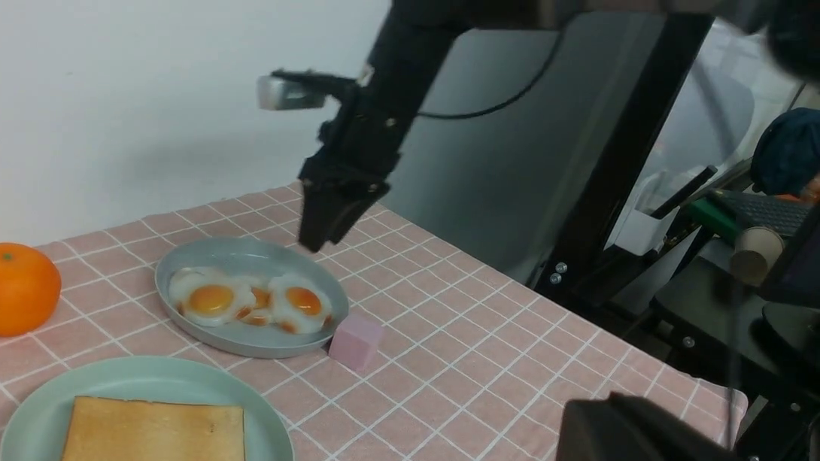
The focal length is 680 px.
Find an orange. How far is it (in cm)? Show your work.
Position in the image: (5, 279)
Opposite edges: (5, 243), (5, 336)
Span in the image = 336 - 243 = 93 px
True span ≈ 7.2 cm
Depth = focal length * true span / span in the image = 680 * 7.2 / 93 = 52.6 cm
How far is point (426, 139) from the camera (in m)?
1.122
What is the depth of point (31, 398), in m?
0.473
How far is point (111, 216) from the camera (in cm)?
70.2
